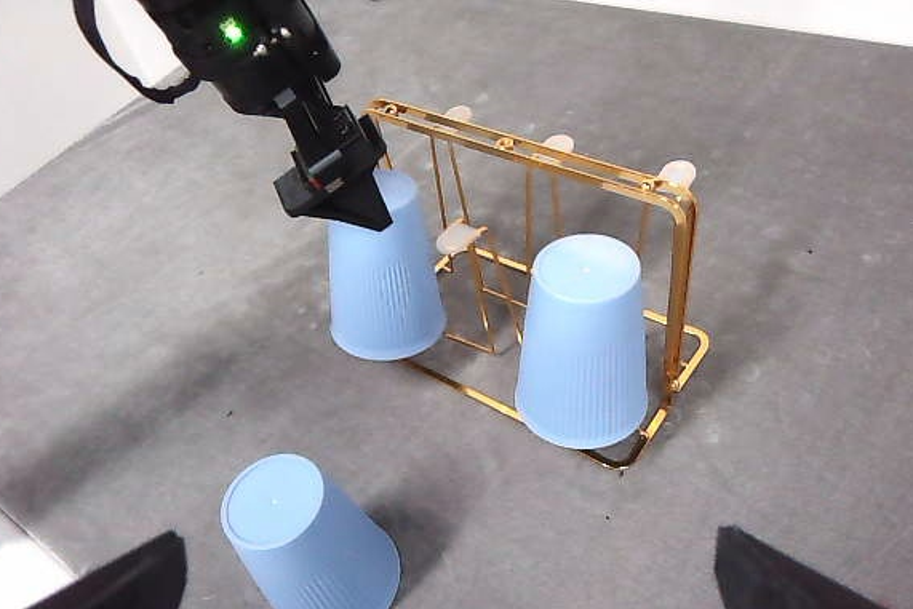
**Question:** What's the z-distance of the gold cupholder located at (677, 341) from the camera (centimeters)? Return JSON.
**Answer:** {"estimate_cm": 43.1}

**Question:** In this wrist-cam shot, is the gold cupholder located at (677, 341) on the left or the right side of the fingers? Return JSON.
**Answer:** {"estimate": "right"}

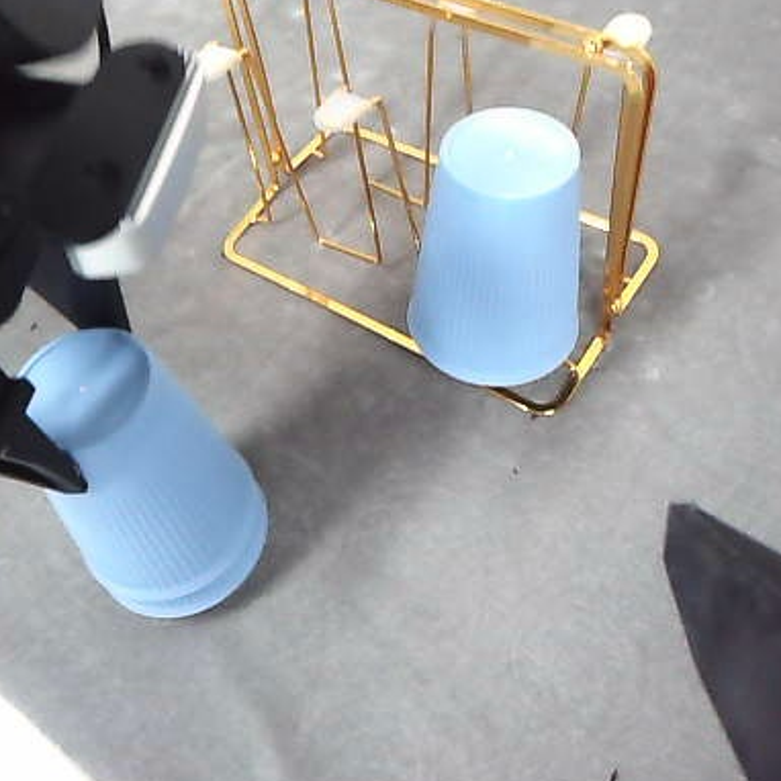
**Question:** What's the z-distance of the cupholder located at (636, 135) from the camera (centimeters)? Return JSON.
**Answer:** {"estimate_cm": 37.5}

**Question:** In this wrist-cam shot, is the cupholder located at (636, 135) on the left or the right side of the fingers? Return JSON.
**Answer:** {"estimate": "right"}

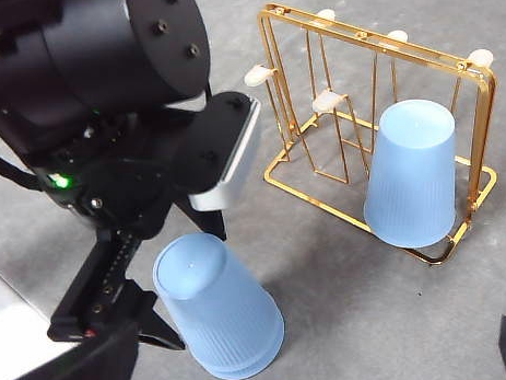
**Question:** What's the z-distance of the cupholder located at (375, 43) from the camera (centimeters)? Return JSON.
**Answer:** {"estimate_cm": 39.7}

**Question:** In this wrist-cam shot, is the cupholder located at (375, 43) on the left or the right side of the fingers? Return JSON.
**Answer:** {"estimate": "right"}

